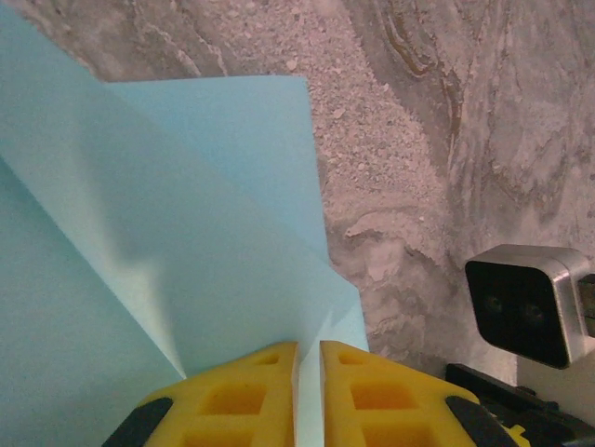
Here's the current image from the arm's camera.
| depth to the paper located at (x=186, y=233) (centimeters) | 7 |
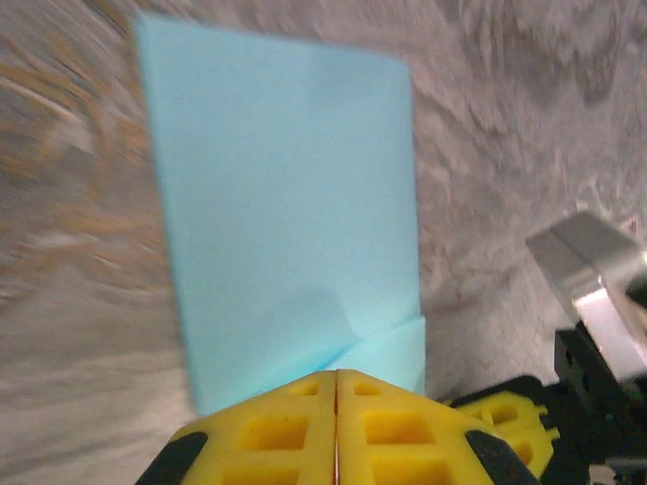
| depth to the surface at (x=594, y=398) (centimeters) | 14 |
